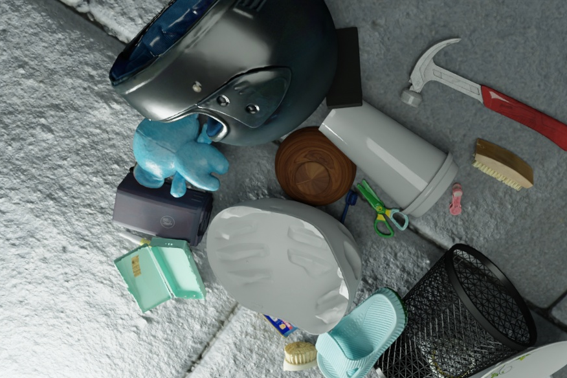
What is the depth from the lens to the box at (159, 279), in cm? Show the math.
Opposite edges: (154, 237), (178, 298)
Real size across the line of sight: about 12.3 cm
Size in the image = sqrt((178 - 154)^2 + (298 - 237)^2) = 66 px
Focal length: about 590 px
Distance from the camera = focal length * real size / size in the image = 590 * 12.3 / 66 = 110.0 cm
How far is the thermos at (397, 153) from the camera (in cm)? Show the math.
Opposite edges: (332, 109), (432, 205)
Real size across the line of sight: about 23.3 cm
Size in the image = sqrt((432 - 332)^2 + (205 - 109)^2) = 139 px
Distance from the camera = focal length * real size / size in the image = 590 * 23.3 / 139 = 98.9 cm
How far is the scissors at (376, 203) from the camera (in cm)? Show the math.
Opposite edges: (355, 185), (406, 228)
Real size across the line of sight: about 12.2 cm
Size in the image = sqrt((406 - 355)^2 + (228 - 185)^2) = 67 px
Distance from the camera = focal length * real size / size in the image = 590 * 12.2 / 67 = 107.4 cm
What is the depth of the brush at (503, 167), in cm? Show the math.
Opposite edges: (474, 150), (533, 181)
Real size across the line of sight: about 11.6 cm
Size in the image = sqrt((533 - 474)^2 + (181 - 150)^2) = 67 px
Distance from the camera = focal length * real size / size in the image = 590 * 11.6 / 67 = 102.1 cm
